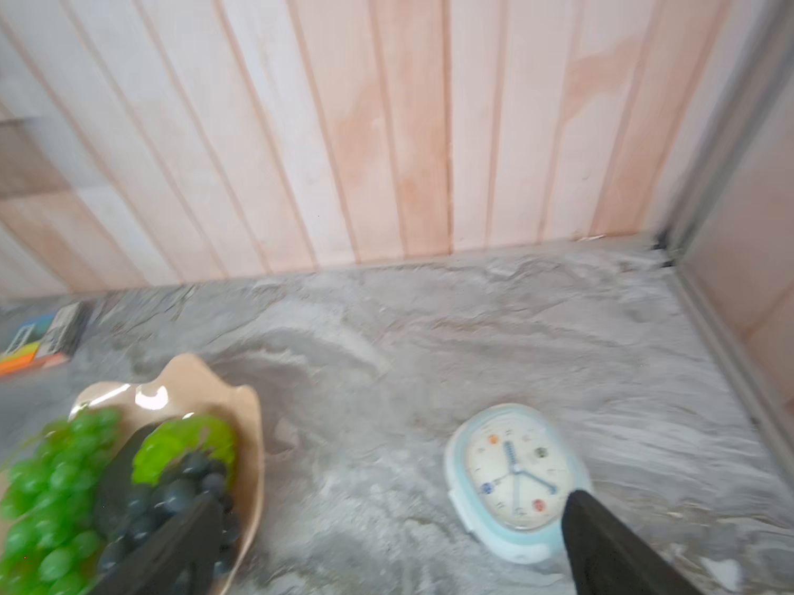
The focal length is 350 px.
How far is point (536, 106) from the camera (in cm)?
36.1
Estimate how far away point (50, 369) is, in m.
0.49
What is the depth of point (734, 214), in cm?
38.1
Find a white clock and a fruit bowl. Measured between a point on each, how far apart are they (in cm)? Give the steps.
White clock: pixel (513, 471), depth ≈ 27.8 cm
Fruit bowl: pixel (186, 390), depth ≈ 36.6 cm
Gap across the image ≈ 31.1 cm
Depth gap = 36.6 - 27.8 = 8.8 cm
Straight-line distance = sqrt(gap across the image^2 + depth gap^2) = sqrt(31.1^2 + 8.8^2) = 32.3 cm
